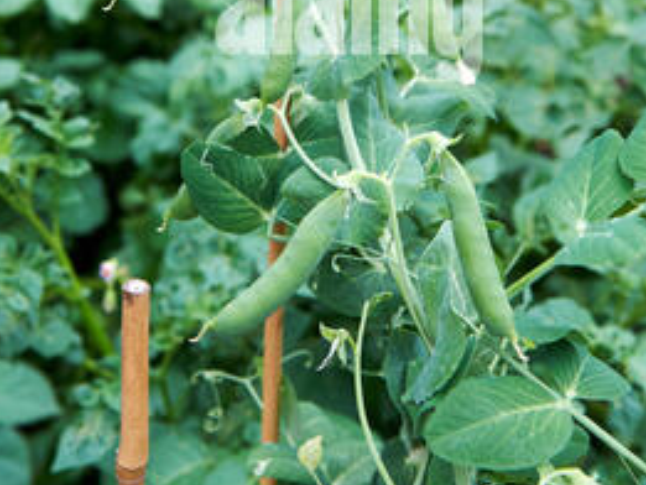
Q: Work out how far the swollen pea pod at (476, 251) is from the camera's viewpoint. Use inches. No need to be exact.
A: 27
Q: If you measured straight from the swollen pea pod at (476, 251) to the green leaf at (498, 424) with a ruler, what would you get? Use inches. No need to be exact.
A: 3
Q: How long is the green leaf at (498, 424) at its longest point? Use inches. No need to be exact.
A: 2
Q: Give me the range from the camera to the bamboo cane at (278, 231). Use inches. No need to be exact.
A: 32
